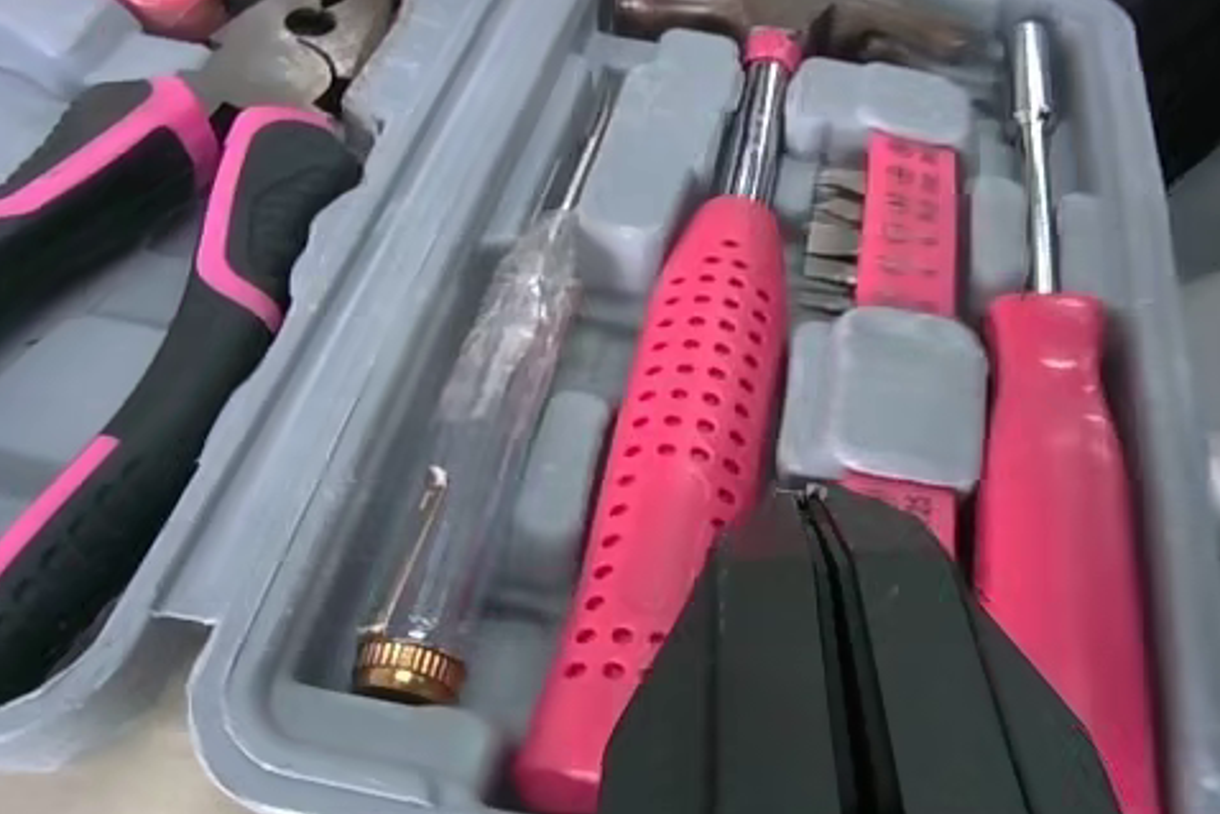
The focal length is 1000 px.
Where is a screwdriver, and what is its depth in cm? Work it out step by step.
Location: (1055, 491)
Endpoints: (984, 460), (1120, 443)
Size in pixels = √((1120 − 984)² + (460 − 443)²) = 137 px
Real size ≈ 2.0 cm
Depth = focal length × real size ÷ size in pixels = 1000 × 2.0 ÷ 137 = 14.6 cm
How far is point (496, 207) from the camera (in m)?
0.165
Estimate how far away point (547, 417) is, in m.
0.145
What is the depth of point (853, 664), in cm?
6.6
